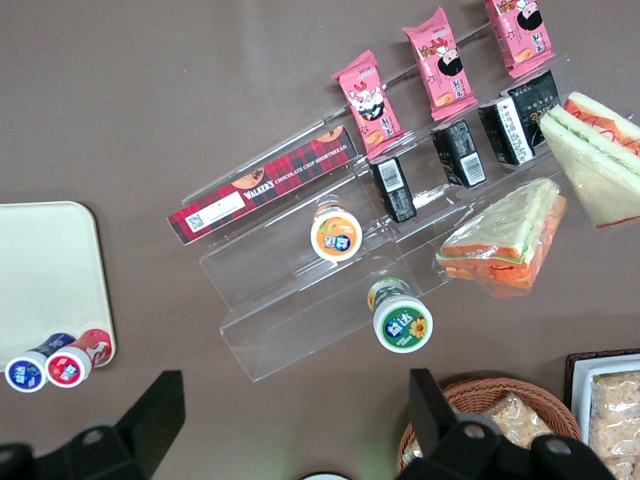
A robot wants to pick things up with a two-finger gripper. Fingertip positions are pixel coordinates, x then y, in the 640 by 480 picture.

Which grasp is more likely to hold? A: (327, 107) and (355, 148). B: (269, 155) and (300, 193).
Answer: B

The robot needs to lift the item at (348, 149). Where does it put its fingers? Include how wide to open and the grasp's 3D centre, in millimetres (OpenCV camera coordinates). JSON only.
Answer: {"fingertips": [[252, 163], [276, 207]], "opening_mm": 62, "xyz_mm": [-75, -69, 485]}

